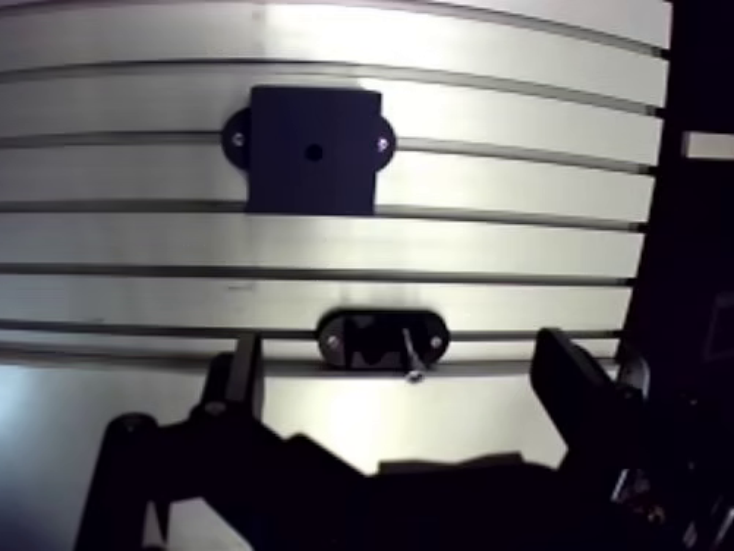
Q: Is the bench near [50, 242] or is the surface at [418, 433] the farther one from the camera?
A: The surface at [418, 433]
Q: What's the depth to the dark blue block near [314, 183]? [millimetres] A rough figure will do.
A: Approx. 322 mm
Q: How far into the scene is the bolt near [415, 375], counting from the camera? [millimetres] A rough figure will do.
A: Approx. 434 mm
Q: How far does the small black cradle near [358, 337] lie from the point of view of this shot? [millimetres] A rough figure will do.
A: Approx. 426 mm
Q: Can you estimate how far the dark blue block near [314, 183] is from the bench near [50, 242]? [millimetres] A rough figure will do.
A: Approx. 215 mm
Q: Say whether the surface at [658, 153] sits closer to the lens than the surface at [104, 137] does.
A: No
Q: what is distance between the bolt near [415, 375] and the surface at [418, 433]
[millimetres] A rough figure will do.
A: Approx. 66 mm
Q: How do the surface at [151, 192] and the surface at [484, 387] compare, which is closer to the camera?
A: The surface at [151, 192]
